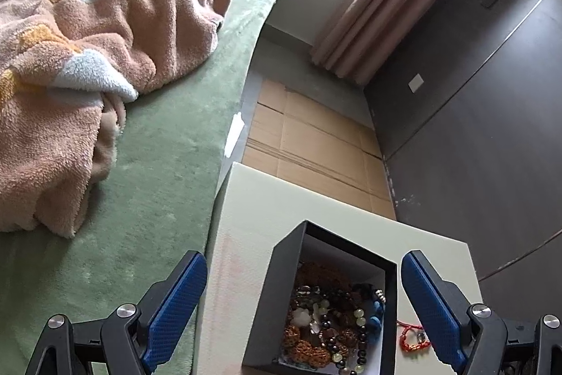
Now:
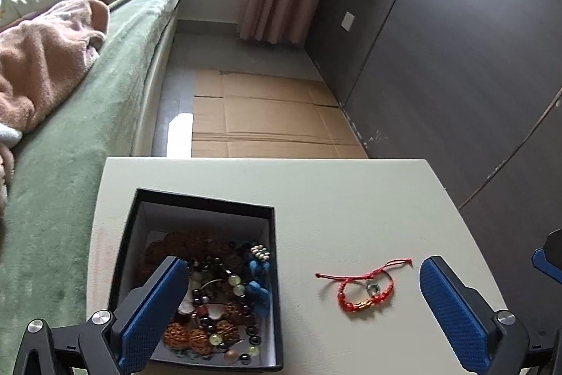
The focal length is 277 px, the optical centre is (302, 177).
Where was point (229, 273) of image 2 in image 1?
[355, 307]
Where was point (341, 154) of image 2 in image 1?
[374, 205]
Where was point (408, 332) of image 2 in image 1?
[434, 374]
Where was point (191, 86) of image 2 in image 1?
[256, 91]
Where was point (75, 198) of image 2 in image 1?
[196, 192]
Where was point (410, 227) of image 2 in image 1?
hidden
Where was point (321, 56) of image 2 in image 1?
[379, 105]
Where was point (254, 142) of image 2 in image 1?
[302, 168]
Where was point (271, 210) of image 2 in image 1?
[395, 265]
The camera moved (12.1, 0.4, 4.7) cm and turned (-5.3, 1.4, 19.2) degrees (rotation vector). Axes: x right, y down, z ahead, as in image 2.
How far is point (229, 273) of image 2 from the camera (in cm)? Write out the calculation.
In image 1: (355, 307)
Lens distortion: too large to triangulate
Depth by eye ≈ 17.9 cm
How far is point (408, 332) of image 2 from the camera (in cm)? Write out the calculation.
In image 1: (434, 374)
Lens distortion: too large to triangulate
Depth by eye ≈ 22.1 cm
